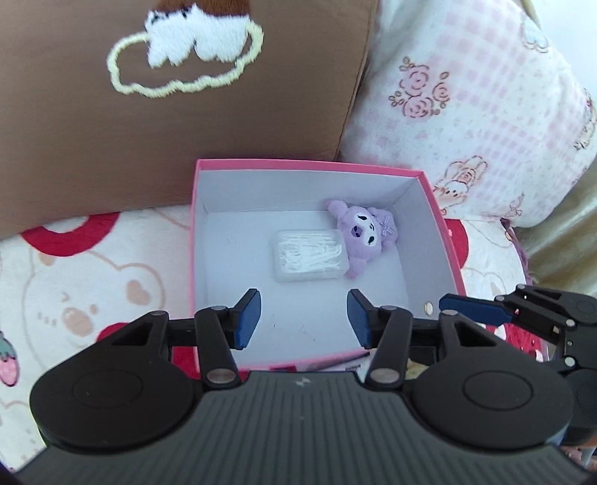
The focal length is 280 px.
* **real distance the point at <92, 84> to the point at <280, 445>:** 32 cm
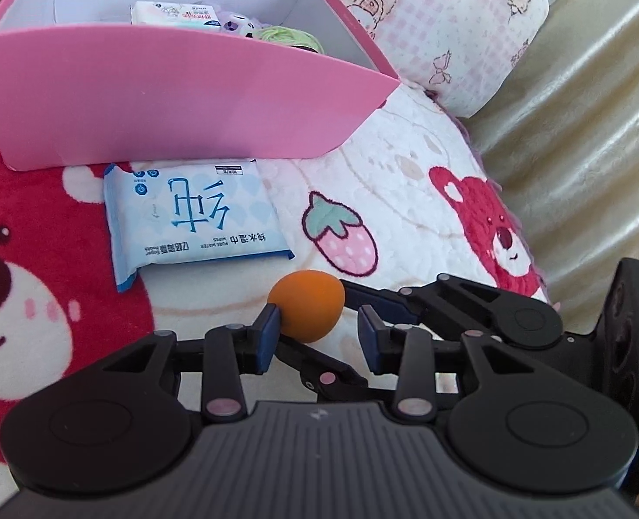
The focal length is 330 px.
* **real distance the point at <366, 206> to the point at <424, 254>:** 8 cm
